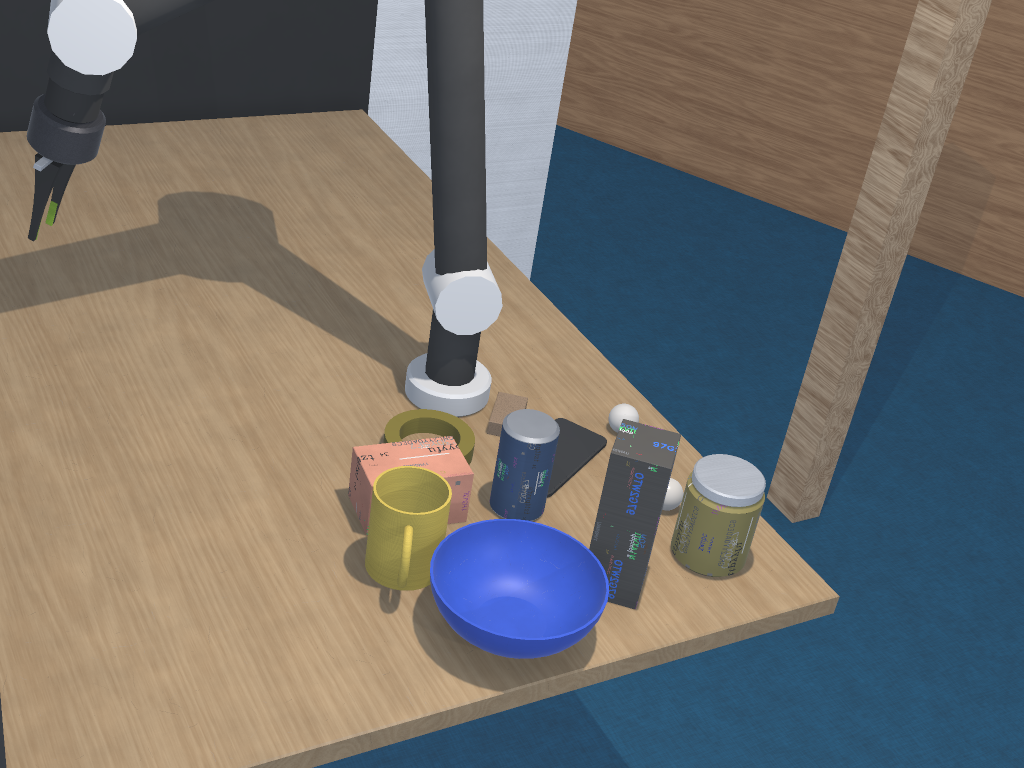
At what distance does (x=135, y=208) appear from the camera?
2.127m

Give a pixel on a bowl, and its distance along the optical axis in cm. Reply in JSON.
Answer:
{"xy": [518, 587], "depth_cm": 150.6}

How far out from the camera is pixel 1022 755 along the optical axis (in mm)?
2556

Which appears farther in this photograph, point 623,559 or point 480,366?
point 480,366

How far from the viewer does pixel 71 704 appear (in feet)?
4.228

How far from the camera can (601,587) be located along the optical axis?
1452 millimetres

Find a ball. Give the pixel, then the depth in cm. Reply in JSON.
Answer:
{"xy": [622, 413], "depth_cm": 177.3}

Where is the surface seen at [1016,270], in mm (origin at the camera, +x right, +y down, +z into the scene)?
(1529, -344, 4167)

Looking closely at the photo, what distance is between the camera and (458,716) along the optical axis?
1367mm

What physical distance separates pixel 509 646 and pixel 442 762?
1066mm

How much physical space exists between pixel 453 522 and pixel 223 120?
1155mm

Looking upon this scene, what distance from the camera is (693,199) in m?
4.448

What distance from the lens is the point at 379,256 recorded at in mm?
2109

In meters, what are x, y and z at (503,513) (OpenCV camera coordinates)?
(-0.010, 0.151, 1.605)

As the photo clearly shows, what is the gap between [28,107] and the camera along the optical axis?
7.486ft

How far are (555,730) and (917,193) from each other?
1224mm

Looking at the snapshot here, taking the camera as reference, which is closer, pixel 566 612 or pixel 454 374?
pixel 566 612

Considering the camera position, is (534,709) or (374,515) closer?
(374,515)

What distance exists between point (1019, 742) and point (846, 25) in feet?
7.685
